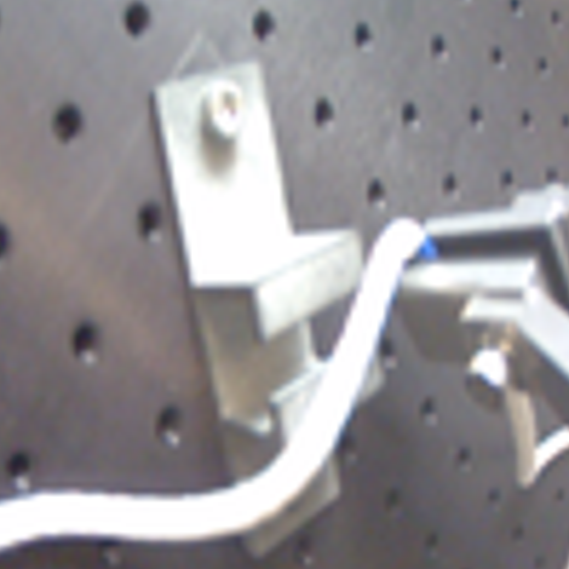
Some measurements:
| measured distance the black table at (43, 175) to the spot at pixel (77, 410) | 1.5 in |
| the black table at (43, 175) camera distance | 4.6 in |
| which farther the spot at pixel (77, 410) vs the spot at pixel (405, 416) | the spot at pixel (405, 416) |
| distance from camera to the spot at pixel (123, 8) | 5.0 in |
